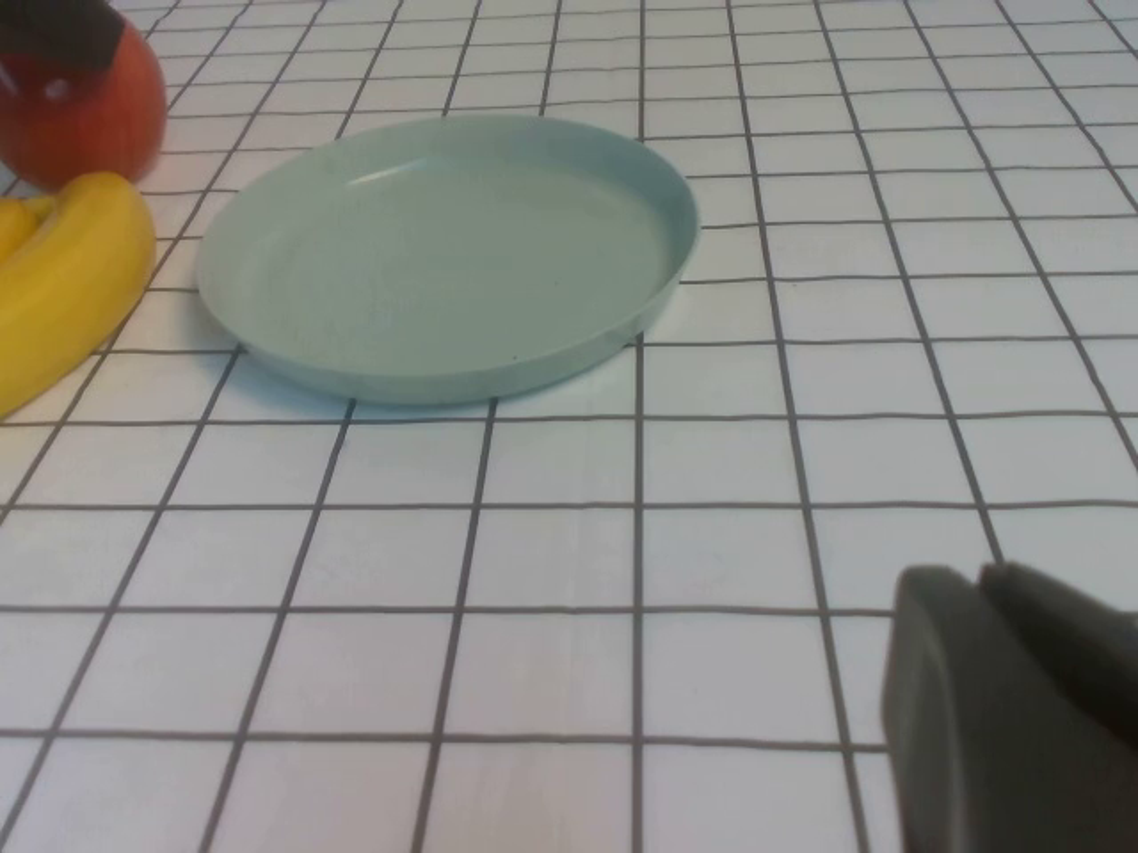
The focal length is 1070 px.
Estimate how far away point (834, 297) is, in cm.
39.1
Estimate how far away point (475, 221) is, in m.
0.439
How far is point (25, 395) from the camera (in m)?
0.362
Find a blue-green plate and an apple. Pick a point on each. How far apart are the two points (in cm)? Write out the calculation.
Blue-green plate: pixel (447, 249), depth ≈ 42.4 cm
Apple: pixel (80, 107), depth ≈ 42.3 cm
Gap across the image ≈ 15.2 cm
Depth gap = 42.4 − 42.3 = 0.1 cm
Total distance = √(gap across the image² + depth gap²) = √(15.2² + 0.1²) = 15.2 cm
